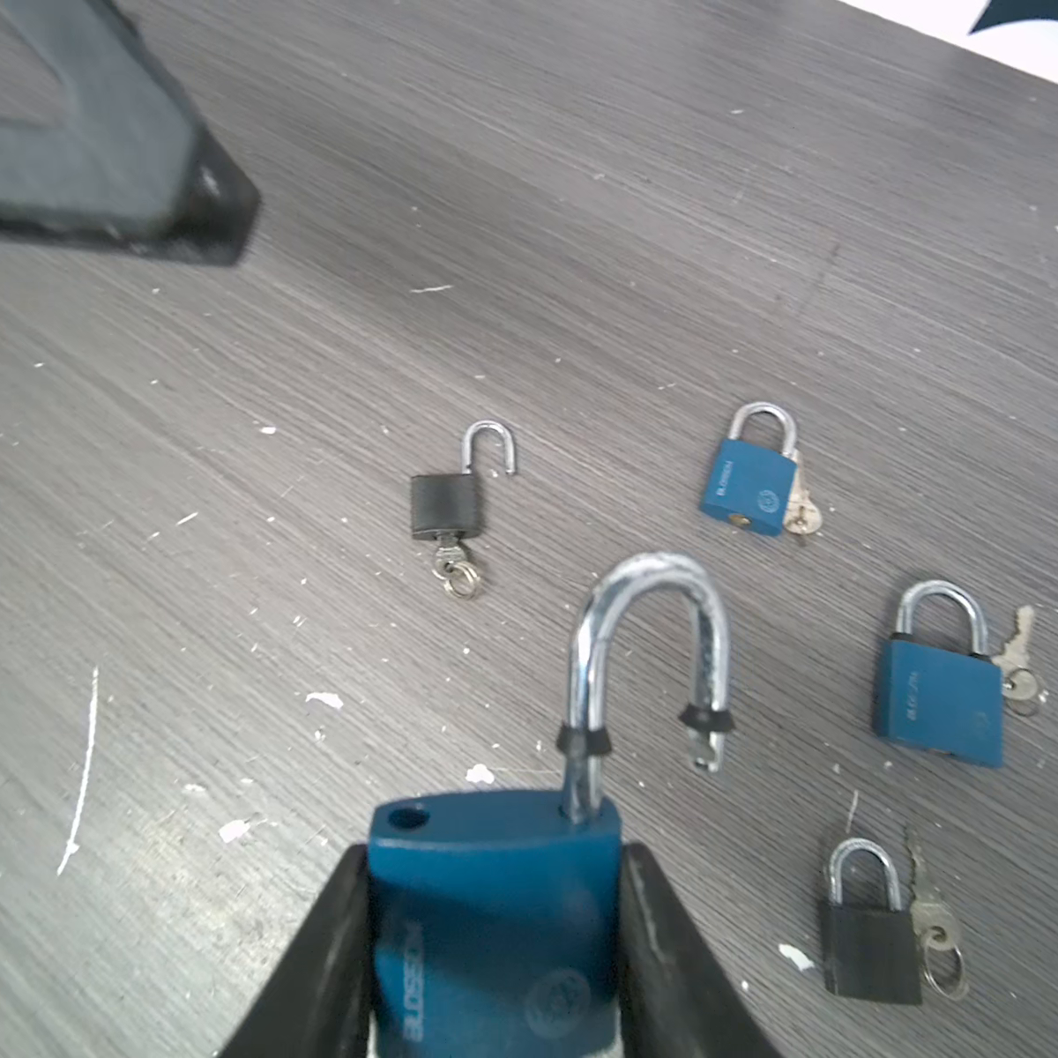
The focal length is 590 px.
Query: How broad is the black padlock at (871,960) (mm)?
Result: 34
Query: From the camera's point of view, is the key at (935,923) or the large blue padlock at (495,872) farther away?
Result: key
